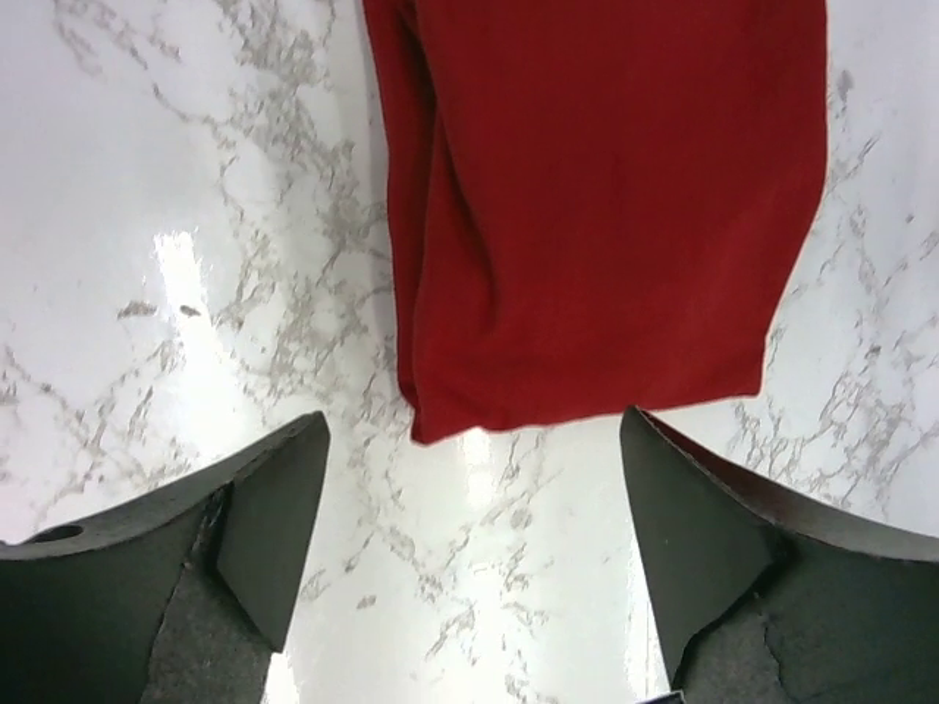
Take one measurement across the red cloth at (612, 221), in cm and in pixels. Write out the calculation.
Physical size ≈ 19.6 cm
Endpoints: (389, 221), (810, 221)
Size in the image = 810 − 389 = 421 px
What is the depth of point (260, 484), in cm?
10.3
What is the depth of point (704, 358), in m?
0.29
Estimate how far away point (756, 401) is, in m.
0.34
